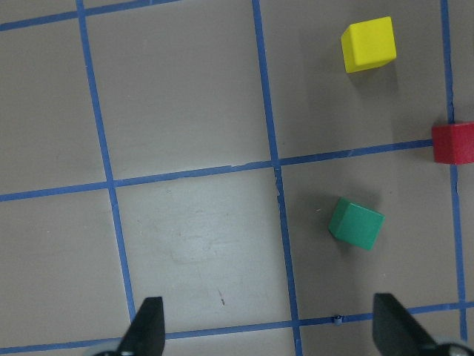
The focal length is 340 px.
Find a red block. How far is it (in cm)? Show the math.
Position in the image: (453, 140)
Edge pixels: (452, 124), (456, 164)
Size in pixels = √((456 - 452)² + (164 - 124)²) = 40 px
Real size ≈ 4.9 cm
Depth = focal length × real size / size in pixels = 340 × 4.9 / 40 = 41.7 cm
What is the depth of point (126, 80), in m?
0.478
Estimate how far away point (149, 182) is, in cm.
49.4
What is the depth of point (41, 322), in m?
0.527
